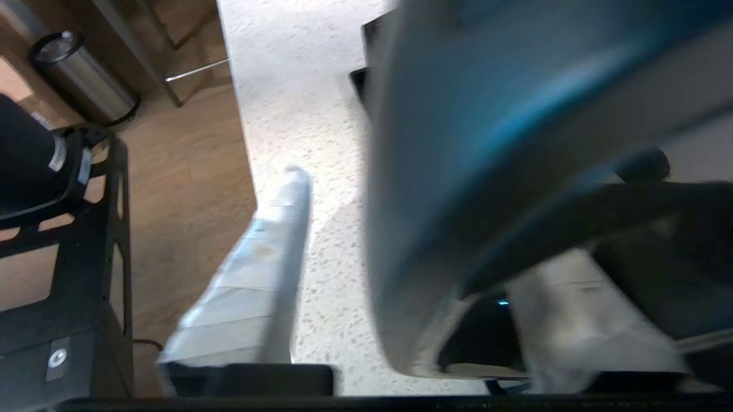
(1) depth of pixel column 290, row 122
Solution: 12.8in
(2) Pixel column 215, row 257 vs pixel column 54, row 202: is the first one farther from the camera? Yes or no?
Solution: Yes
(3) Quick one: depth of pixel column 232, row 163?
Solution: 50.2in
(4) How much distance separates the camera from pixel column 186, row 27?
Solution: 65.4in
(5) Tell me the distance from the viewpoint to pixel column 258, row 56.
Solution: 14.8in
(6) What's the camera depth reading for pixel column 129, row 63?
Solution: 64.5in
